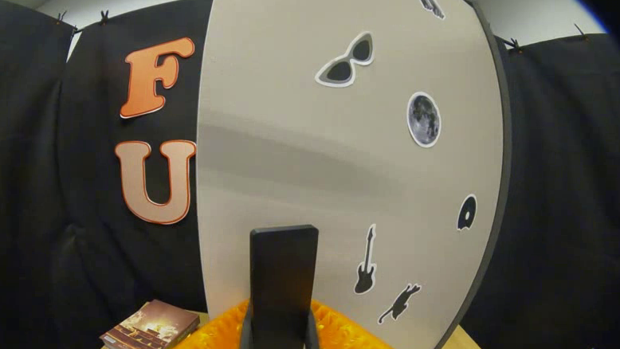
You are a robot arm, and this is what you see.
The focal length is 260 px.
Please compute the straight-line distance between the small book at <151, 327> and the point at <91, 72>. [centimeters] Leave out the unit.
99.4
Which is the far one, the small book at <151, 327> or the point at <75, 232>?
point at <75, 232>
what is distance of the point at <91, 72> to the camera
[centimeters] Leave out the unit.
63.5
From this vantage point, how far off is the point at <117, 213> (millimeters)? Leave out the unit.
676
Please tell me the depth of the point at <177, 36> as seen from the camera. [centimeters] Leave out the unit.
67.6
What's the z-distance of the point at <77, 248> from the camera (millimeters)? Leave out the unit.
625
